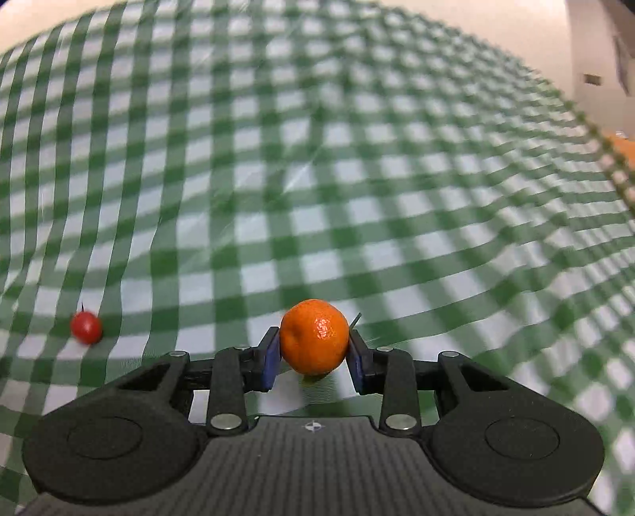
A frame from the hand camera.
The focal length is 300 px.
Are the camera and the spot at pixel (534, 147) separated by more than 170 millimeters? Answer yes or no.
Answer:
yes
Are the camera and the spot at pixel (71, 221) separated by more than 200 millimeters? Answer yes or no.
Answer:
yes
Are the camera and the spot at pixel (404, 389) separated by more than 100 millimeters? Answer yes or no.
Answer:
no
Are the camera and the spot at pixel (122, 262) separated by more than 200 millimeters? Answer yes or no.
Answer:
yes
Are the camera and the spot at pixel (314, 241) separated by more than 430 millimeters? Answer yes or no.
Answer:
no
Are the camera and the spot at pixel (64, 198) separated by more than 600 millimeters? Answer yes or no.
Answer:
no
